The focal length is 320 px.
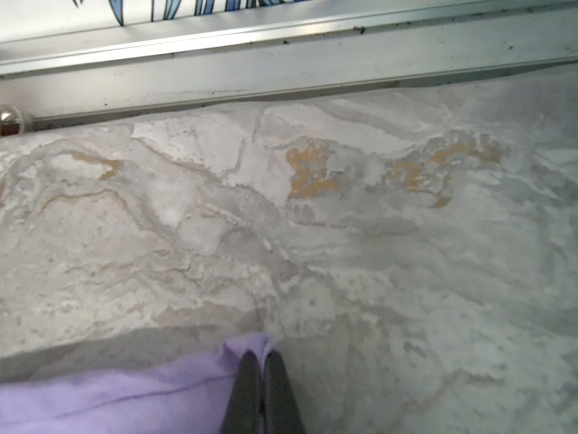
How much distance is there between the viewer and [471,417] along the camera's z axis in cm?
9.9

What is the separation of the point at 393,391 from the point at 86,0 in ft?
0.611

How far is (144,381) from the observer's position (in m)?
0.100

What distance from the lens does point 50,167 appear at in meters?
0.114

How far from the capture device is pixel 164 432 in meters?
0.098

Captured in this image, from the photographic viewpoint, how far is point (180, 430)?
98mm

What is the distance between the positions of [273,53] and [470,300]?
0.108m

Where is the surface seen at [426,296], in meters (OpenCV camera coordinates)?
(0.042, 0.022, 0.104)

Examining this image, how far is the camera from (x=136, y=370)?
10.2 cm

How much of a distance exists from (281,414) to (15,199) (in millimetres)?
120

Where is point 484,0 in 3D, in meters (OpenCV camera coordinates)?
(0.079, -0.082, 0.129)

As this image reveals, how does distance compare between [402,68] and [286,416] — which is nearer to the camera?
[286,416]

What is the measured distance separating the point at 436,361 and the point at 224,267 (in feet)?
0.230

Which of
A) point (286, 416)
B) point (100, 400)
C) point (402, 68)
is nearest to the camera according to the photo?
point (286, 416)

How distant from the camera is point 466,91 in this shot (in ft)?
0.370

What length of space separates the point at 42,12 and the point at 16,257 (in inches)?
4.09

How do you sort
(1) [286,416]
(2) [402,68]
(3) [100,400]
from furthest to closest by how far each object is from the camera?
(2) [402,68]
(3) [100,400]
(1) [286,416]

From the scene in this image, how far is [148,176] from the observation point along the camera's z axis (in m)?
0.113

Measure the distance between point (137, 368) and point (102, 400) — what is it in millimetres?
13

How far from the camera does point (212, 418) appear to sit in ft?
0.323

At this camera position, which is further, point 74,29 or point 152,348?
point 74,29

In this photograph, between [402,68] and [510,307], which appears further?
[402,68]

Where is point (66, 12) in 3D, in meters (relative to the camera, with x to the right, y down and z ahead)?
(-0.103, -0.088, 0.131)
